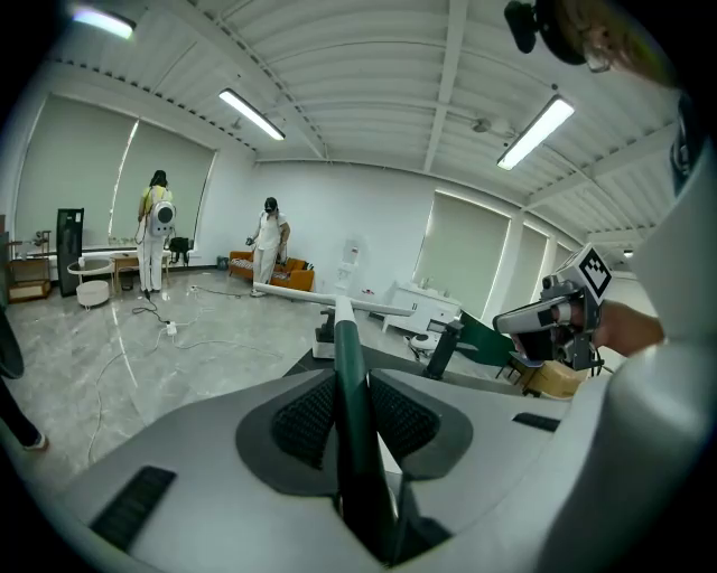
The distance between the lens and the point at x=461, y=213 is 2.70 metres.
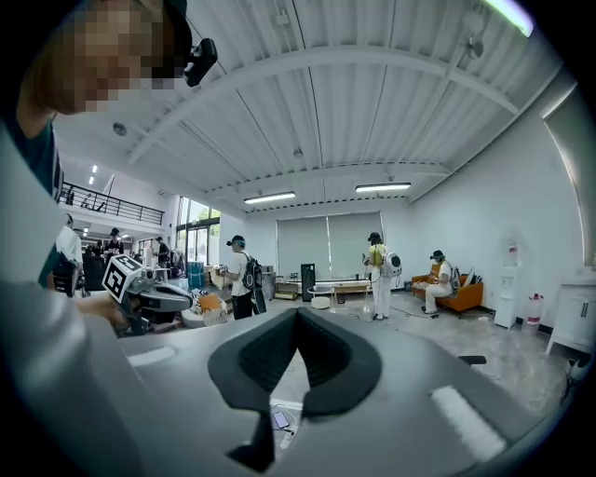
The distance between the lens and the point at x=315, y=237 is 4.61 metres.
